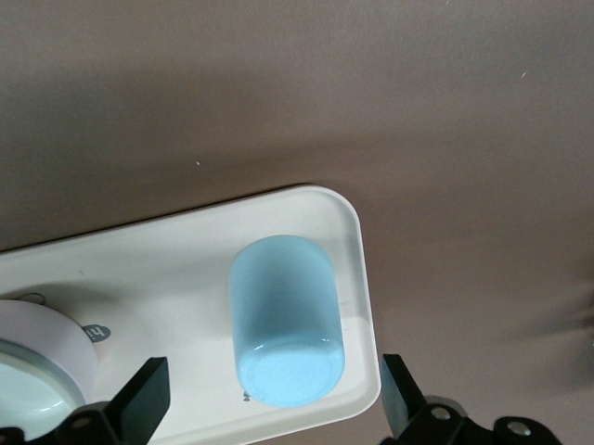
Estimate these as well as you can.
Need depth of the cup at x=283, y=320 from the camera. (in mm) about 178 millimetres
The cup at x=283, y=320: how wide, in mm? about 59 millimetres
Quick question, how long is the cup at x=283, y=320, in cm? about 10.3 centimetres
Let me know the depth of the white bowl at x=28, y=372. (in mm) about 192 millimetres
